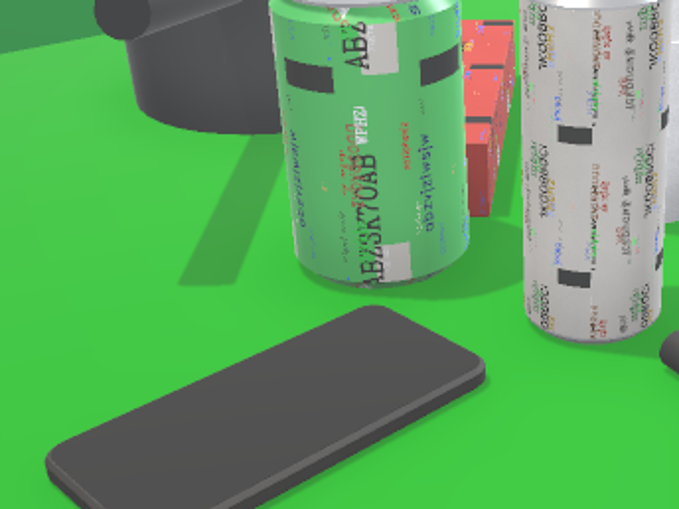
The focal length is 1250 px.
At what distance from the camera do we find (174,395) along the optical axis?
0.439 meters

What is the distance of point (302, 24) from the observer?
467 mm

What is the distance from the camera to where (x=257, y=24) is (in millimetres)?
654

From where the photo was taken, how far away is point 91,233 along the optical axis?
0.584 metres

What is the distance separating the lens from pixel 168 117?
70.2 cm

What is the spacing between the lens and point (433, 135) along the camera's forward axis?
1.593 ft

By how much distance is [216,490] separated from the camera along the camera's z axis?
0.389m

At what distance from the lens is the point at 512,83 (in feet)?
2.328

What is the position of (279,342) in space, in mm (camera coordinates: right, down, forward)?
(-23, 33, 482)

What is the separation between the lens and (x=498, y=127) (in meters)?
0.612
